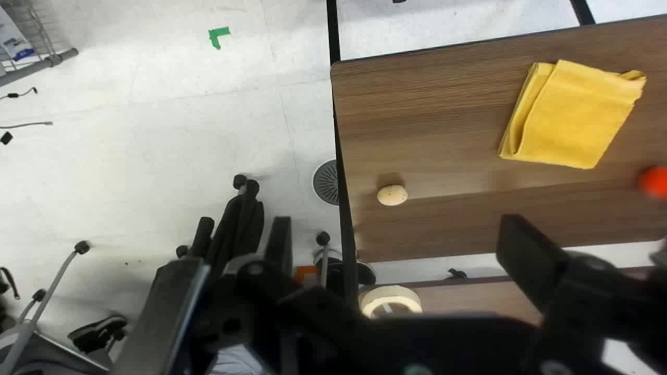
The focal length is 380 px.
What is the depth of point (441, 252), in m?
0.844
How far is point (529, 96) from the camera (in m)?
0.635
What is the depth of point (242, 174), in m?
1.616
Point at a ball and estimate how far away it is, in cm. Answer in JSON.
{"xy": [392, 195], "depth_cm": 75.4}
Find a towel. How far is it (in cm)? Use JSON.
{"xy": [572, 117], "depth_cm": 65.0}
